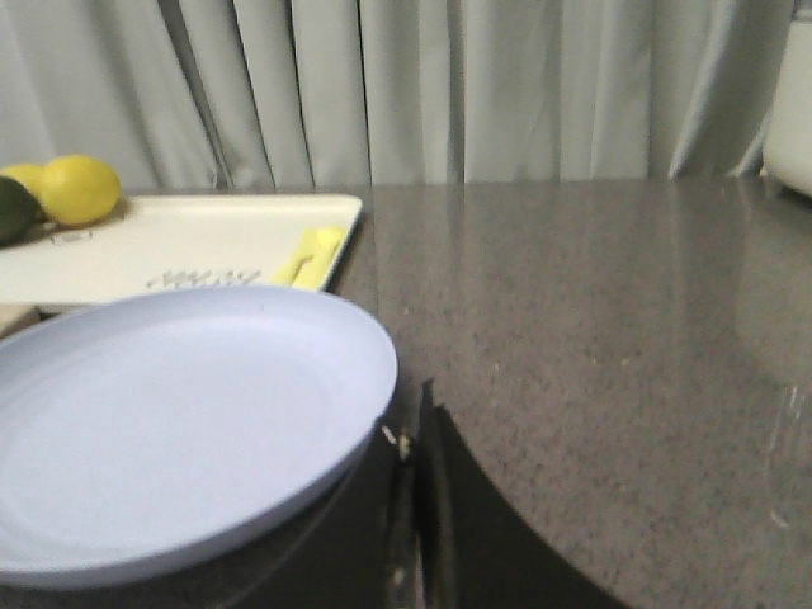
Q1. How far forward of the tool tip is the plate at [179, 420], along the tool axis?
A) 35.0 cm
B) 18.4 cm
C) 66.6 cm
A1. B

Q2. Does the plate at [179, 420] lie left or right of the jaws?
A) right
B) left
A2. B

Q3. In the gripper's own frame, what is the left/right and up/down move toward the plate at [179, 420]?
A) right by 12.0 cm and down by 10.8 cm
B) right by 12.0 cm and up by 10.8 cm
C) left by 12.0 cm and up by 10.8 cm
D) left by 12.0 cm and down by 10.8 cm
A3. D

